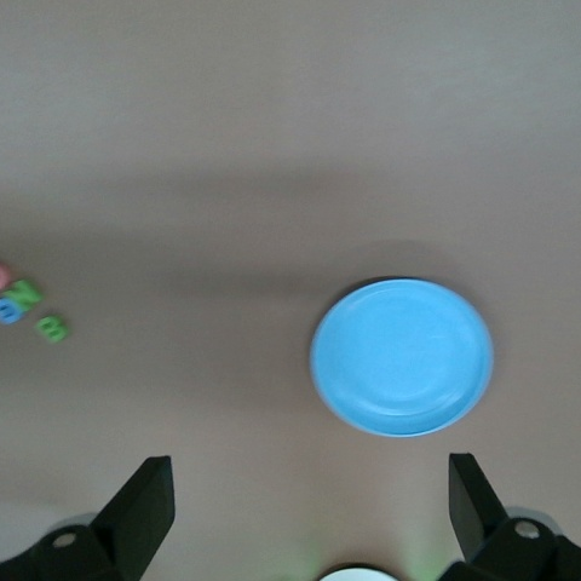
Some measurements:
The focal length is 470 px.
**Question:** Is the blue plate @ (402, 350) less than 92 centimeters from where the fingers end? (Y/N)
**Answer:** Y

